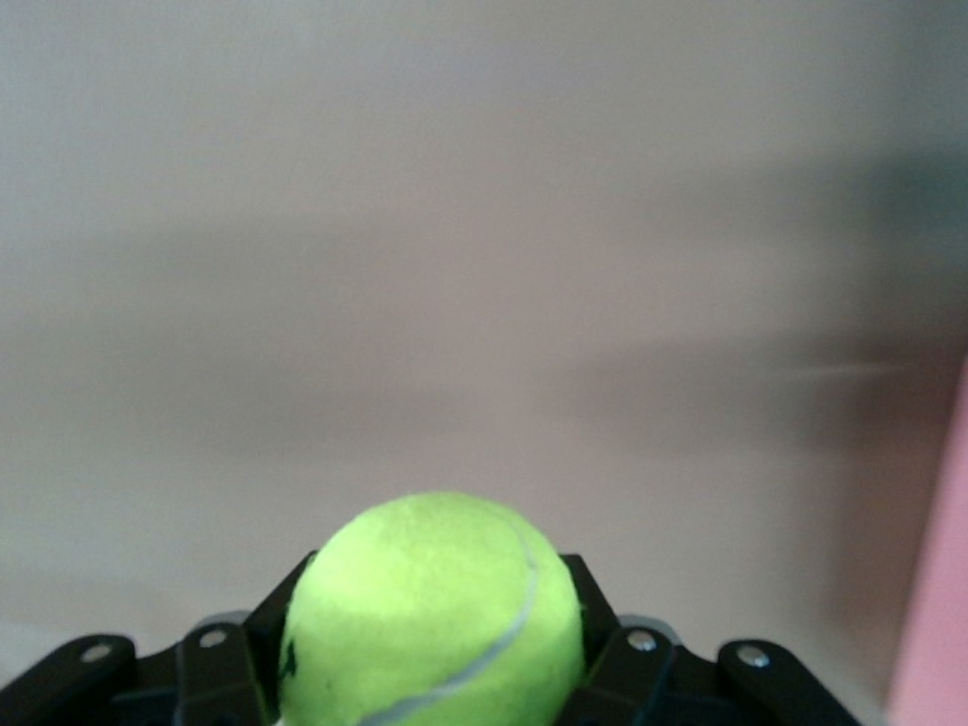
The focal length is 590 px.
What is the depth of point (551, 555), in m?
0.127
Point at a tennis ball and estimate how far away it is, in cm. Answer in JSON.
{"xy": [434, 613], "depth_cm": 10.7}
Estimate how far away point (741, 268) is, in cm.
27.4
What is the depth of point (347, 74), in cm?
26.4
